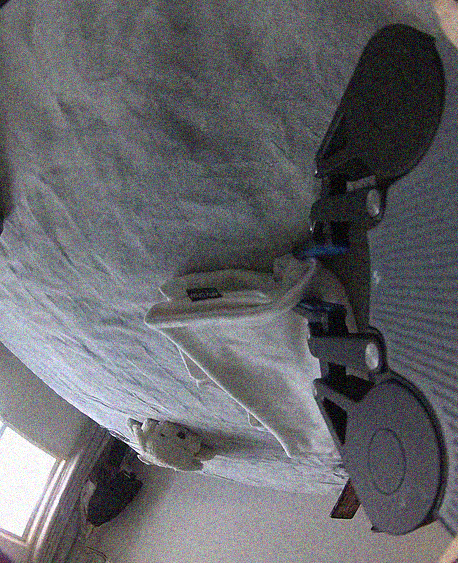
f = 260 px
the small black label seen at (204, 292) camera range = 0.153 m.
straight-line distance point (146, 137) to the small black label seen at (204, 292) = 0.100 m.
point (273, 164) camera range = 0.127 m.
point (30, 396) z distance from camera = 1.638 m.
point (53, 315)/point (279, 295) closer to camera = Point (279, 295).
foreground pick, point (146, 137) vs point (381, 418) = Point (381, 418).
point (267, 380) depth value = 0.211 m.
